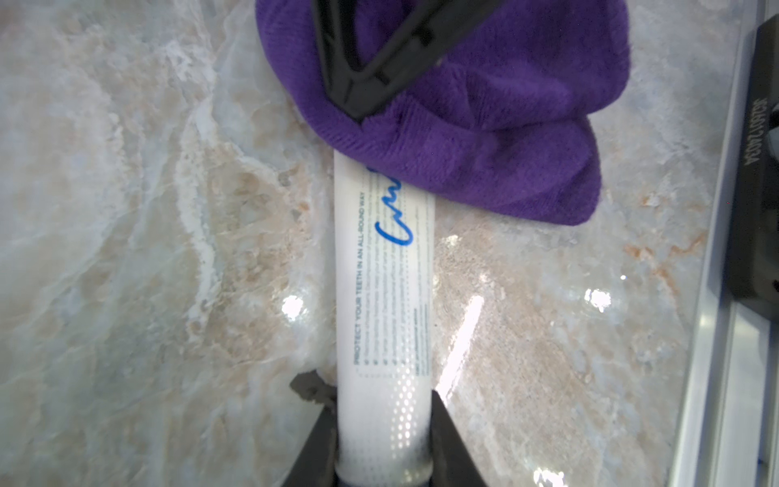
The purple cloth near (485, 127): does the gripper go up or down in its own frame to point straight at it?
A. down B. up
B. up
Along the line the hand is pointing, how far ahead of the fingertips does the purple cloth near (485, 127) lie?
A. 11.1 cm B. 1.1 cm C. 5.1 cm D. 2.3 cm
C. 5.1 cm
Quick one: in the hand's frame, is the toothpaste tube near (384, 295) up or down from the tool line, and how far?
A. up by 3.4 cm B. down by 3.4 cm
A. up by 3.4 cm
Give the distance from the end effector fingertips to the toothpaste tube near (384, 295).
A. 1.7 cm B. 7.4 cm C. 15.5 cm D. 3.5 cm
D. 3.5 cm
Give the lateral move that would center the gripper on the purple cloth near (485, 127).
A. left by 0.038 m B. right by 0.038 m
B. right by 0.038 m
